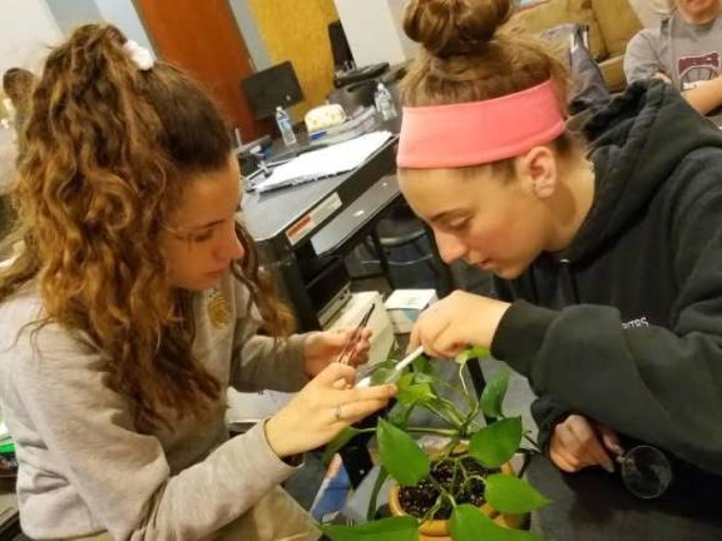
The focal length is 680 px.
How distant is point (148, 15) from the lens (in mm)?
5264

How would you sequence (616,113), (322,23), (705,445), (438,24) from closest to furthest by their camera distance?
(705,445), (438,24), (616,113), (322,23)

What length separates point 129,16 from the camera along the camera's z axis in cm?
524

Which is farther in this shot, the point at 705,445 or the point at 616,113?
the point at 616,113

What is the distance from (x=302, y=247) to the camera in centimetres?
209

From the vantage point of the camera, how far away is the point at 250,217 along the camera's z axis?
1.92m

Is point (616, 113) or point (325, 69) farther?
point (325, 69)

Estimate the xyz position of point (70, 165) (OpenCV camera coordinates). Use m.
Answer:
(-0.38, -0.14, 0.88)

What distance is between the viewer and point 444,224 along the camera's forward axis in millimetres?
937

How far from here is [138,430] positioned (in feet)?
3.39

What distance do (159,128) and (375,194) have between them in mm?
1843

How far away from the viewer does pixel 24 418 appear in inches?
38.9

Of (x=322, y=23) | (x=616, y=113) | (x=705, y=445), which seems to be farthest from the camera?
(x=322, y=23)

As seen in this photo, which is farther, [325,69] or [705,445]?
[325,69]

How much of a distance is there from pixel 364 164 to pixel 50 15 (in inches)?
154

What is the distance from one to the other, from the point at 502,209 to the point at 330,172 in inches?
47.3

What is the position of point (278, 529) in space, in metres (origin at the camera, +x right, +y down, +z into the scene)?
(-0.14, 0.46, 1.20)

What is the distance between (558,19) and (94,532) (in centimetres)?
431

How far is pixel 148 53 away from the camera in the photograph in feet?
3.11

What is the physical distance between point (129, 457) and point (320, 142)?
1.75m

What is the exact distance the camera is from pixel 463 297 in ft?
2.93

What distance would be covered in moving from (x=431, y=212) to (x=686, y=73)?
6.53ft

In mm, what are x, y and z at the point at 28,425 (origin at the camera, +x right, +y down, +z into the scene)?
(-493, 229, 1003)
